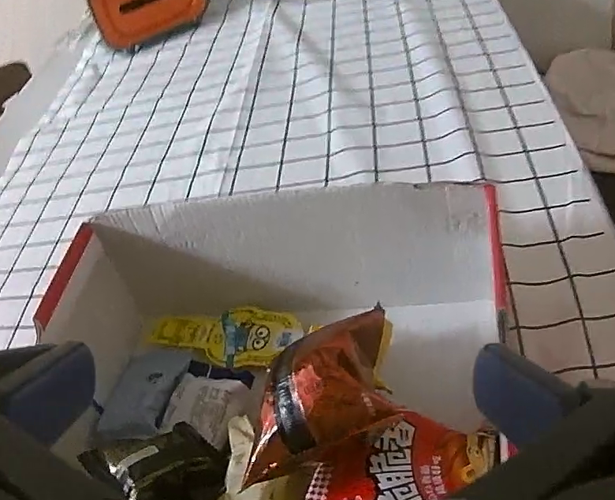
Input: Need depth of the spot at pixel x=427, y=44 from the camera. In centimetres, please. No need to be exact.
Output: The spot at pixel x=427, y=44 sits about 66 cm away.
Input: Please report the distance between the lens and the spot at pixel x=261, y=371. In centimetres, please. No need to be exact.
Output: 38 cm, roughly.
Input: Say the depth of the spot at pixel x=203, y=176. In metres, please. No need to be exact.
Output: That's 0.58 m.
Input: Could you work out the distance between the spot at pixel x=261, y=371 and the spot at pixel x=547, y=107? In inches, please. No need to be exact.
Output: 15 in or so.
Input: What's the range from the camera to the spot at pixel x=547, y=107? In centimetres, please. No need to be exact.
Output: I'd estimate 52 cm.
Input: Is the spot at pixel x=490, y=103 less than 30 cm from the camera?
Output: nope
